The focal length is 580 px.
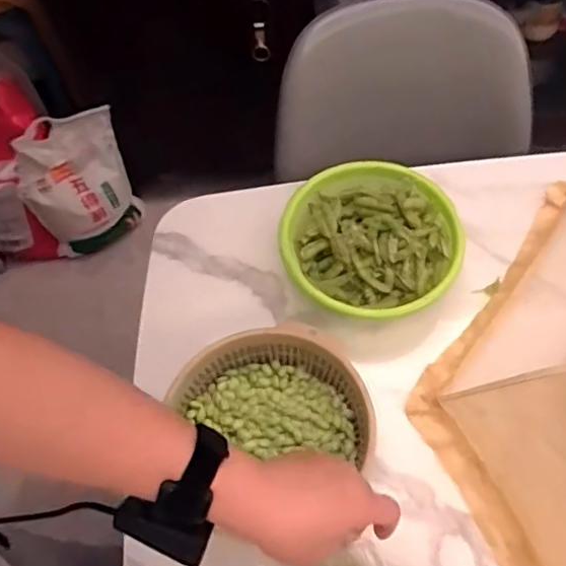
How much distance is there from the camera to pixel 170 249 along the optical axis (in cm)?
76.2

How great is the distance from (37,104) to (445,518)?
58.65 inches

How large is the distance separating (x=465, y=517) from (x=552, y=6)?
1.29 m

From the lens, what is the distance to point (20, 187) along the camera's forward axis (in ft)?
4.93

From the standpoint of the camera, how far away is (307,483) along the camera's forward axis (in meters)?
0.42

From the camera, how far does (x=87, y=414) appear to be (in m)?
0.38

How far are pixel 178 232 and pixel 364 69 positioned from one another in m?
0.41

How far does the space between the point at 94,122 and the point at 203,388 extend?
1.14 metres

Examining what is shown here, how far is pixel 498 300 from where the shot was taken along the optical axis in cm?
68.4

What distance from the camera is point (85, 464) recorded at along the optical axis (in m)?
0.38

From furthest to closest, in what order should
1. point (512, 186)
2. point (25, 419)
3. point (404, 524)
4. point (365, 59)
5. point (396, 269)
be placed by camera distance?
point (365, 59) > point (512, 186) > point (396, 269) > point (404, 524) > point (25, 419)

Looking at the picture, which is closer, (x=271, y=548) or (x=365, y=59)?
(x=271, y=548)

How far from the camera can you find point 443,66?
947 millimetres

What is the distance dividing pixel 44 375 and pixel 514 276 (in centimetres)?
54.5

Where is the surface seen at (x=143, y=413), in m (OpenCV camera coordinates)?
(-0.091, 0.086, 0.386)

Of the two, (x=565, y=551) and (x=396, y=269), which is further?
(x=396, y=269)

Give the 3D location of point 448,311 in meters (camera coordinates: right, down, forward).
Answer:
(0.200, 0.035, 0.693)

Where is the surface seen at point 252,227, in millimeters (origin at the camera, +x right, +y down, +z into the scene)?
(-42, -76, 816)

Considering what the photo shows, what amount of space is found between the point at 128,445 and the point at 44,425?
53 mm

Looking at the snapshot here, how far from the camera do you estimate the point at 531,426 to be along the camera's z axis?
0.54 m

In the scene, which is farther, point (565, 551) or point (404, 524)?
point (404, 524)

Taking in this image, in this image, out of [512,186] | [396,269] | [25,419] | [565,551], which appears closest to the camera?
[25,419]

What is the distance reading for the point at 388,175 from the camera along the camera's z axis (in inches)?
28.16
